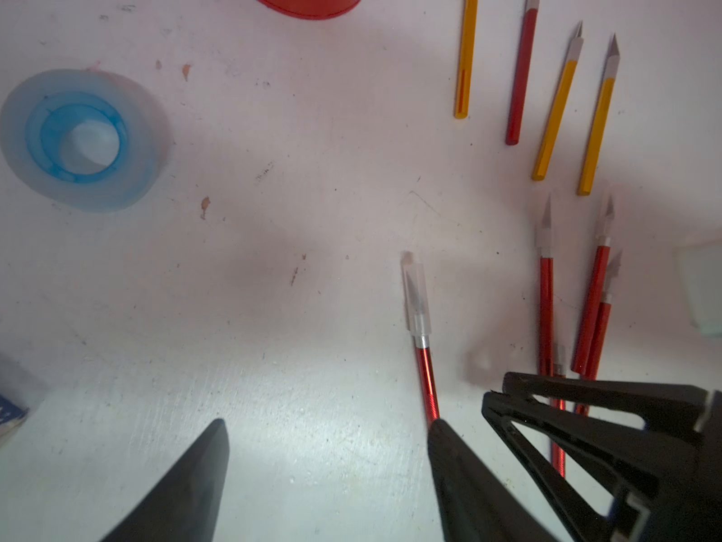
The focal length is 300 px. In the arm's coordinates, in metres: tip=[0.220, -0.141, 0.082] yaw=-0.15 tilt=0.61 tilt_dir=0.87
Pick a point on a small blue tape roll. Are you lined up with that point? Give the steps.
Small blue tape roll: at (77, 134)
Going straight down, the gripper lands at: (282, 374)
Offset right in the image ≈ -0.091 m
Offset up in the image ≈ 0.107 m
Image right, in the arm's axes = (cos(yaw), sin(yaw)) = (cos(-0.15), sin(-0.15)) = (0.989, -0.149)
Image up, in the arm's axes = (-sin(yaw), cos(yaw)) = (0.149, 0.989)
Move = offset right * image right + offset up * image up = -0.091 * (0.989, -0.149) + 0.107 * (0.149, 0.989) = (-0.074, 0.119) m
New position = tip + move = (0.220, -0.141) + (-0.074, 0.119) = (0.146, -0.022) m
Length of the move = sqrt((-0.074)^2 + 0.119^2) = 0.140 m
Lined up (within 0.02 m)? 0.140 >= 0.02, so no
